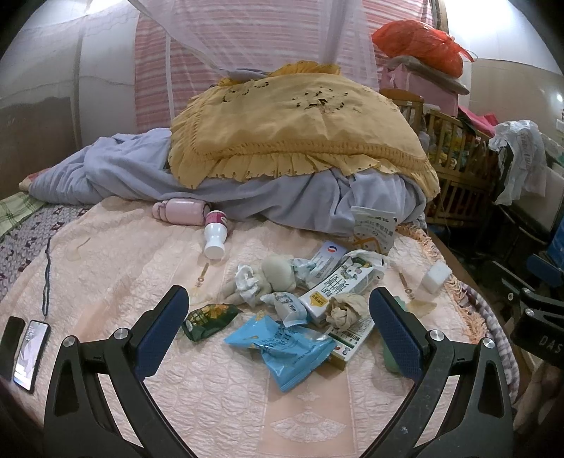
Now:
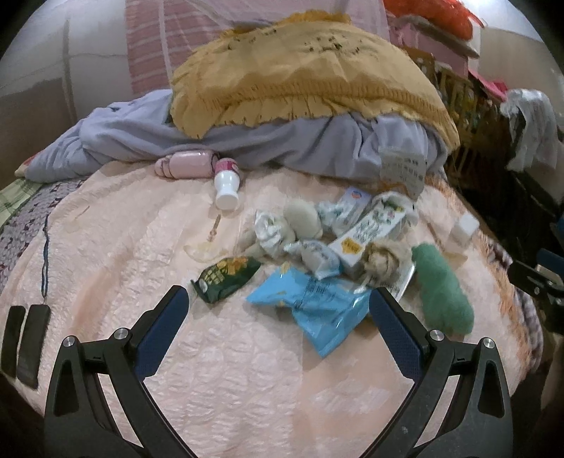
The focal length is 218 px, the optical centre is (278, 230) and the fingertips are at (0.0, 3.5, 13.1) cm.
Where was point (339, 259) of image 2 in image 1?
[307, 311]
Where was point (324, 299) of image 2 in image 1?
[288, 344]
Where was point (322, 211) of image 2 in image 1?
[295, 267]
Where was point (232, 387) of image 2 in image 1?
[208, 410]
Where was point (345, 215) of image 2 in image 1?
[318, 269]
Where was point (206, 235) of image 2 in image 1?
[195, 281]
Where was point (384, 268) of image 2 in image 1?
[342, 320]
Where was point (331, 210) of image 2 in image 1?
[304, 266]
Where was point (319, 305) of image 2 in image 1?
[283, 349]
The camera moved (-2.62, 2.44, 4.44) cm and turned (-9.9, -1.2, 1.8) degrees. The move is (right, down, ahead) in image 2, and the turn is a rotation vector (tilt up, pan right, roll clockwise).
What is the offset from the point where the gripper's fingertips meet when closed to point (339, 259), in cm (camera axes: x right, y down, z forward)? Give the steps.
Same point in image 1: (307, 311)
Lens distortion: small
Without the rotation = (307, 311) rotated by (9.9, 1.2, -1.8) degrees = (312, 270)
Shift in x = 312 − 339 = -27 px
Pixels from centre = 312 − 278 = 34 px
Depth = (focal length × move right − pixels from centre × move ahead) ÷ shift = (218 × (-2.62) − 34 × 4.44) ÷ (-27) = (-571.16 − 150.96) ÷ (-27) = -722.12 ÷ (-27) = 26.7 cm
Right of the camera ≈ 7.7 cm
Down from the camera ≈ 3.8 cm
Offset = (right, down, depth) − fingertips = (7.7, 3.8, 26.7) − (0.0, 3.5, 13.1) = (7.7, 0.3, 13.6) cm
Is that point where the fingertips would close? no
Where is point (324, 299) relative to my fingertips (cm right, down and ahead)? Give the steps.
Same point in image 1: (288, 344)
Lens distortion: noticeable, but triangulation still works here
Without the rotation = (288, 344) rotated by (9.9, 1.2, -1.8) degrees = (295, 299)
Shift in x = 295 − 324 = -29 px
Pixels from centre = 295 − 278 = 17 px
Depth = (focal length × move right − pixels from centre × move ahead) ÷ shift = (218 × (-2.62) − 17 × 4.44) ÷ (-29) = (-571.16 − 75.48) ÷ (-29) = -646.64 ÷ (-29) = 22.3 cm
Right of the camera ≈ 4.9 cm
Down from the camera ≈ 7.5 cm
Offset = (right, down, depth) − fingertips = (4.9, 7.5, 22.3) − (0.0, 3.5, 13.1) = (4.9, 4.0, 9.2) cm
Is that point where the fingertips would close? no
